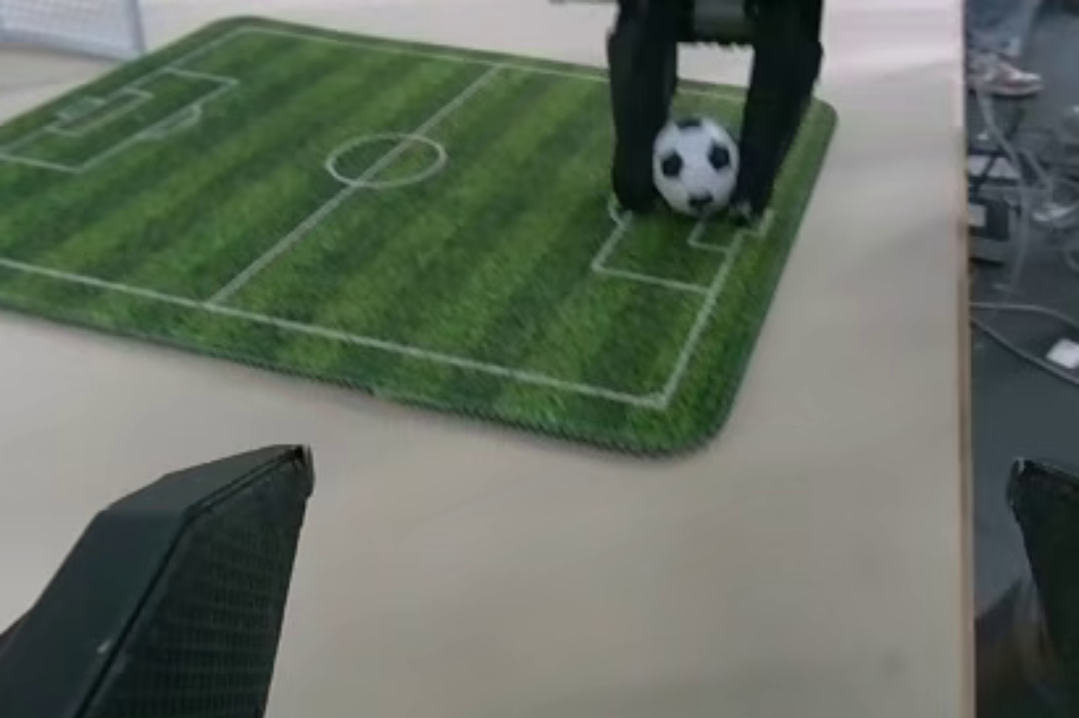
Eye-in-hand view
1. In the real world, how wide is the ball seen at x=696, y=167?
Just about 22 mm.
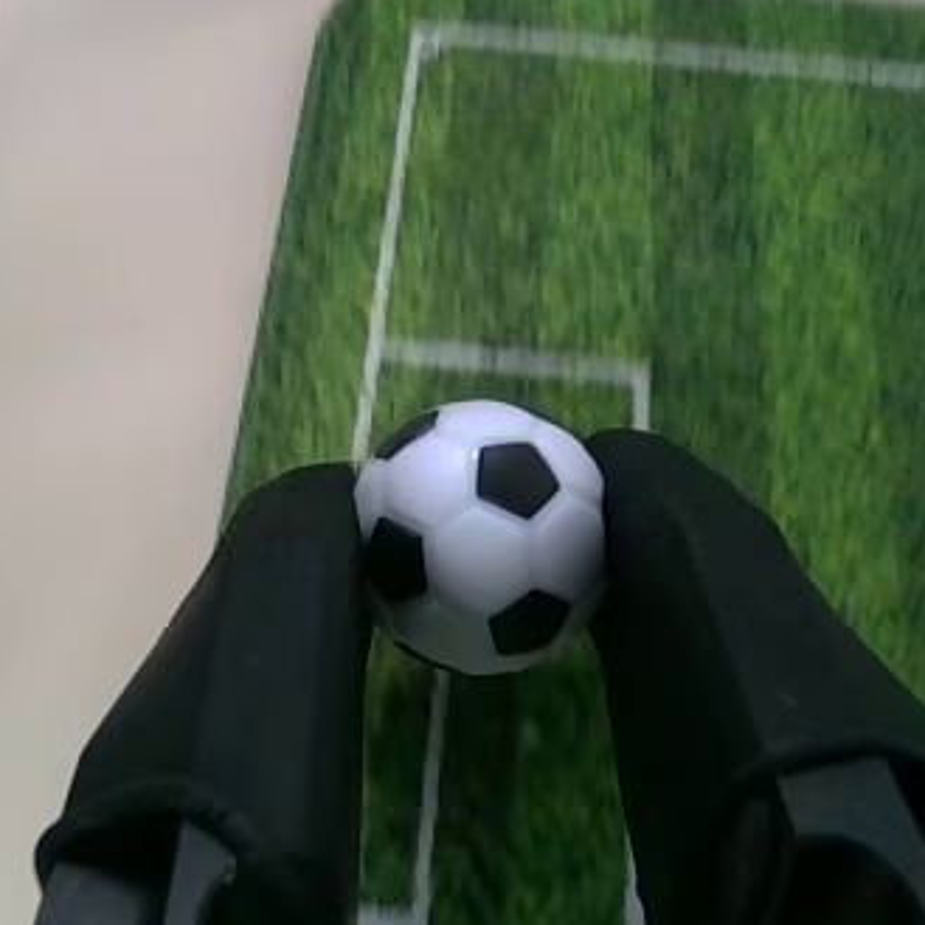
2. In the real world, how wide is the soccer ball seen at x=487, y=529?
Just about 19 mm.
